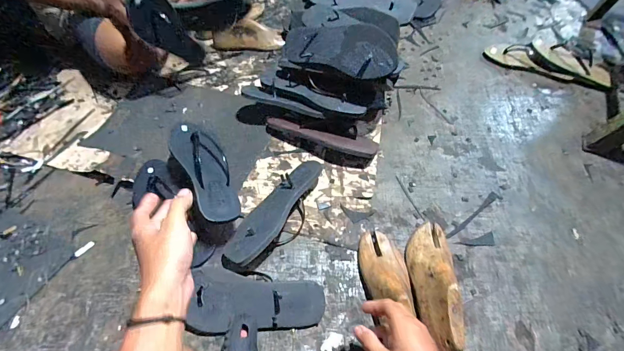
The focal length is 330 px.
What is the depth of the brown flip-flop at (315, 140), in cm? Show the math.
Endpoints: (265, 129), (376, 154)
Physical span ≈ 26.2 cm
Apparent span = √((376 − 265)² + (154 − 129)²) = 114 px
Distance from the camera = focal length × physical span ÷ apparent span = 330 × 26.2 ÷ 114 = 75.8 cm
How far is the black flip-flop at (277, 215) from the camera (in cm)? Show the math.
Endpoints: (318, 161), (226, 268)
Physical span ≈ 27.4 cm
Apparent span = √((318 − 226)² + (268 − 161)²) = 141 px
Distance from the camera = focal length × physical span ÷ apparent span = 330 × 27.4 ÷ 141 = 64.1 cm
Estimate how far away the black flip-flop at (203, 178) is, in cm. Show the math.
Endpoints: (182, 123), (230, 221)
Physical span ≈ 21.5 cm
Apparent span = √((230 − 182)² + (221 − 123)²) = 109 px
Distance from the camera = focal length × physical span ÷ apparent span = 330 × 21.5 ÷ 109 = 65.1 cm
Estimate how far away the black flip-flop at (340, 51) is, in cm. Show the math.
Endpoints: (282, 52), (397, 52)
Physical span ≈ 23.8 cm
Apparent span = 397 − 282 = 115 px
Distance from the camera = focal length × physical span ÷ apparent span = 330 × 23.8 ÷ 115 = 68.3 cm
